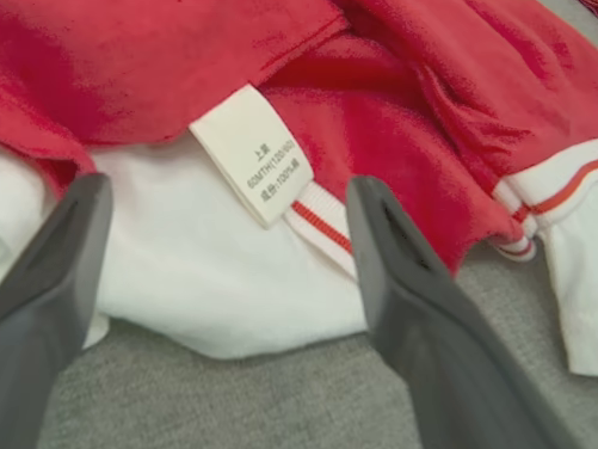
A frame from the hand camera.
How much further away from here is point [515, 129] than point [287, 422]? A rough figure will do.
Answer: About 52mm.
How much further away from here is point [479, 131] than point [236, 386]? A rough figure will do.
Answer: About 50mm.
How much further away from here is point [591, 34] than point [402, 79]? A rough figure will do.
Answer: About 179mm.
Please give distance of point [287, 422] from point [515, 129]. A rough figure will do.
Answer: Just about 113mm.
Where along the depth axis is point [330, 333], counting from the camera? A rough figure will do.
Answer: Estimated at 144mm.
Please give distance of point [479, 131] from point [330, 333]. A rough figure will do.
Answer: 81mm or so.
